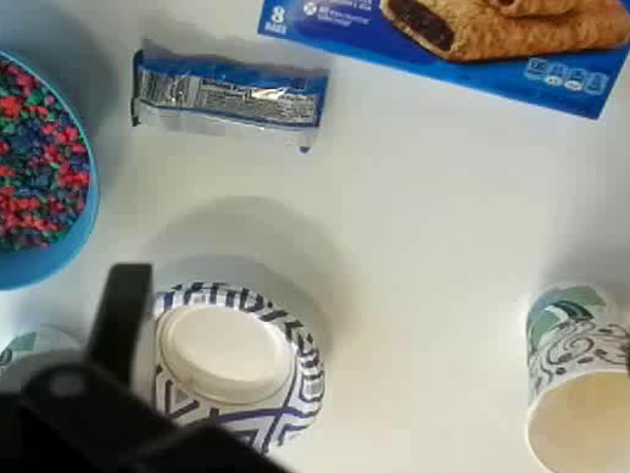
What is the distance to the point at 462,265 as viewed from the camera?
61.2 cm

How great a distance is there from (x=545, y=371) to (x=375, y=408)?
16.5 centimetres

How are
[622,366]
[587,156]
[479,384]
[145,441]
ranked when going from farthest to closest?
[479,384] → [587,156] → [622,366] → [145,441]

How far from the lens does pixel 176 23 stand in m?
0.54

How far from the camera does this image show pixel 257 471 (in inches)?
3.63

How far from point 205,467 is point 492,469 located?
2.113 feet

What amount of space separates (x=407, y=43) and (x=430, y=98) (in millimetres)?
62

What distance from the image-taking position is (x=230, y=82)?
543 mm

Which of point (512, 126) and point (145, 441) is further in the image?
point (512, 126)

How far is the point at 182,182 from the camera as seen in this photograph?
23.50 inches

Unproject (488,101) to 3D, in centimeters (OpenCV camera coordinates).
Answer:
(10.3, -8.2, 55.3)

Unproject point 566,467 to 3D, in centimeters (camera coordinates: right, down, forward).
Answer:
(15.2, 14.1, 57.2)

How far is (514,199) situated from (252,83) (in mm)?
183

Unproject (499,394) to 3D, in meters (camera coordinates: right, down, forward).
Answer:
(0.130, 0.113, 0.664)

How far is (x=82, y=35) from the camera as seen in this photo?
54.8 cm

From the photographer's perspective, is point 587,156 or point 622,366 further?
point 587,156

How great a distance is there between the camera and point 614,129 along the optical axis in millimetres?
556

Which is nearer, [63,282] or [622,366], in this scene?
[622,366]

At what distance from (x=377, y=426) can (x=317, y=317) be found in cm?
10.7

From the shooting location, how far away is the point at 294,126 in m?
0.55

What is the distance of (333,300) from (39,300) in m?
0.22

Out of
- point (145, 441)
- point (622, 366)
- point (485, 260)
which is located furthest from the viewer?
point (485, 260)

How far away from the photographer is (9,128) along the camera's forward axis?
0.55m
